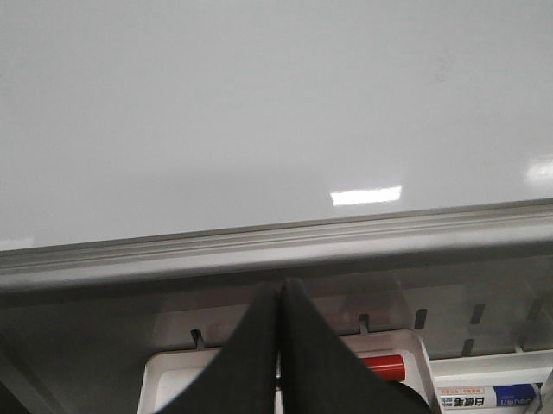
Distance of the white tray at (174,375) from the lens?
308mm

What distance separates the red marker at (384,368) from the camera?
300mm

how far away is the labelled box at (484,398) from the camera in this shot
319mm

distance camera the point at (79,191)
201mm

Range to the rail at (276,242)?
200mm

